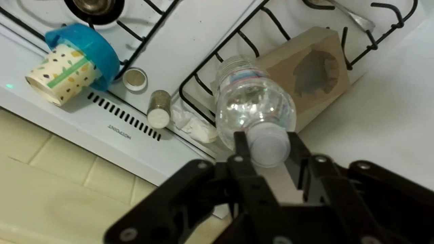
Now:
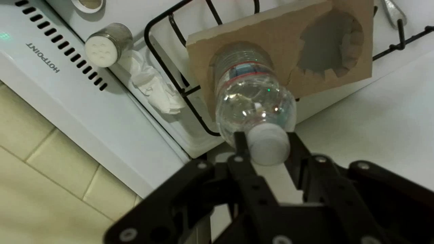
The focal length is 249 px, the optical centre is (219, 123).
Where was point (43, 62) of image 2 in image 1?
[120, 134]
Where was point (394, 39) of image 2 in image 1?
[369, 41]
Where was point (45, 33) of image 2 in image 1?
[115, 114]
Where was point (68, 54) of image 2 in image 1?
[132, 123]
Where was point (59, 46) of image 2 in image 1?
[125, 120]
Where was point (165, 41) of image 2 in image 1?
[194, 92]
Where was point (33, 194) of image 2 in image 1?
hidden
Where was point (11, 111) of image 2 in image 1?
[110, 174]
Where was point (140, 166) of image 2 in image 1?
hidden
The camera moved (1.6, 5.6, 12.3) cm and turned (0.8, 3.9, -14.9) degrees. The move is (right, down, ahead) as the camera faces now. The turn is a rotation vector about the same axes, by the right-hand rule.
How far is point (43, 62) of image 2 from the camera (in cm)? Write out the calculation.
Same point in image 1: (120, 134)
Lens distortion: small
Corrected for the turn = (120, 134) rotated by (-0.8, -3.9, 14.9) degrees = (100, 109)
Disparity in x = 100 - 43 = 57 px
Pixels from centre = 100 - 219 = -119 px
Depth = (focal length * move right - pixels from centre * move ahead) / disparity = (249 * 1.6 - (-119) * 12.3) / 57 = (398.4 - (-1463.7)) / 57 = 1862.1 / 57 = 32.7 cm
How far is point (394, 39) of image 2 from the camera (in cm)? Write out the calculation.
Same point in image 1: (369, 41)
Lens distortion: small
Corrected for the turn = (369, 41) rotated by (-0.8, -3.9, 14.9) degrees = (361, 85)
Disparity in y = 85 - 39 = 46 px
Pixels from centre = 85 - 123 = -38 px
Depth = (focal length * move down - pixels from centre * move ahead) / disparity = (249 * 5.6 - (-38) * 12.3) / 46 = (1394.4 - (-467.4)) / 46 = 1861.8 / 46 = 40.5 cm
